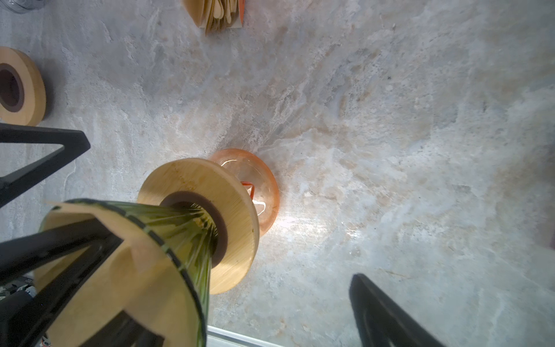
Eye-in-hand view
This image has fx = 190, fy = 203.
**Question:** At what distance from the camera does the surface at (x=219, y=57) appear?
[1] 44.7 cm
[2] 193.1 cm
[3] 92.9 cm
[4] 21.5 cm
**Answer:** 4

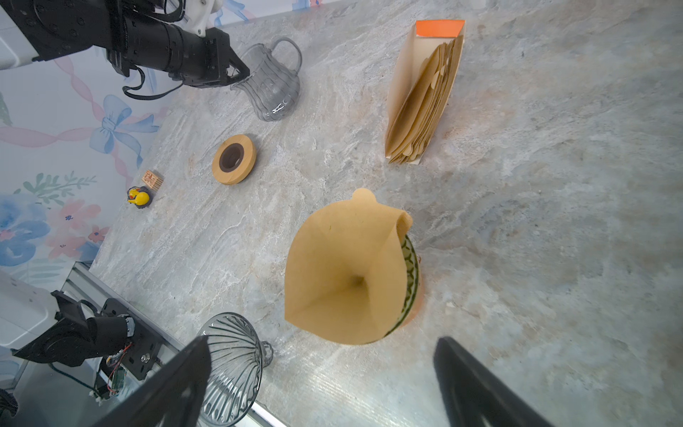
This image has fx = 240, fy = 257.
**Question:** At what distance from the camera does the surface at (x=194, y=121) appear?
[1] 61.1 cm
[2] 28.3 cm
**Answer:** 1

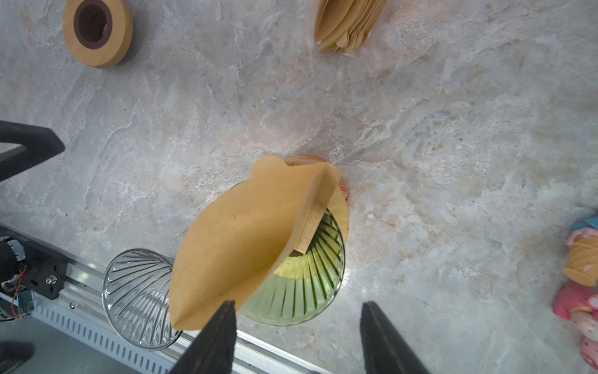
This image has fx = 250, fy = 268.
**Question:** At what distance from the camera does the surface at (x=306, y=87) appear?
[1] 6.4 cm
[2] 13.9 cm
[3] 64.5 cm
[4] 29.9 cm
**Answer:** 4

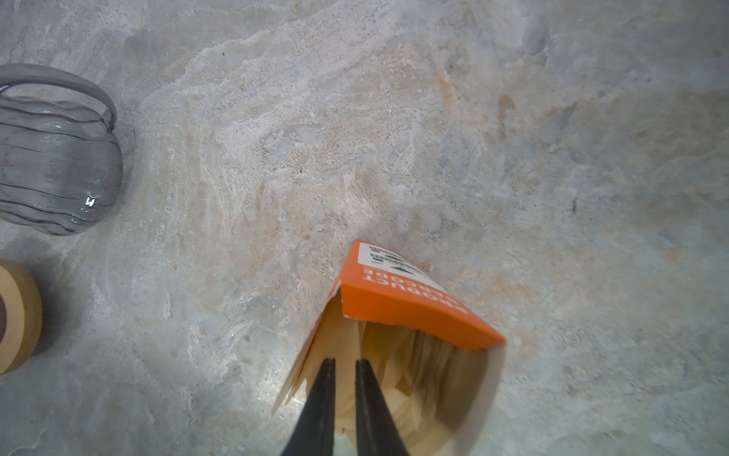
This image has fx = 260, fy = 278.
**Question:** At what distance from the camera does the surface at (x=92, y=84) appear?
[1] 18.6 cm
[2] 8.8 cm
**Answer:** 1

